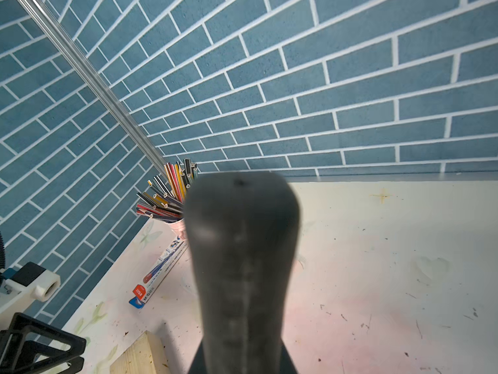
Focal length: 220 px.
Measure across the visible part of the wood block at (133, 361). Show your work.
Physical span ≈ 9.3 cm
Edge pixels: (114, 361), (167, 361)
Apparent span = 167 − 114 = 53 px
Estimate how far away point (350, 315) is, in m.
0.297
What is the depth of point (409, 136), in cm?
37.2
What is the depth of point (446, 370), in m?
0.227
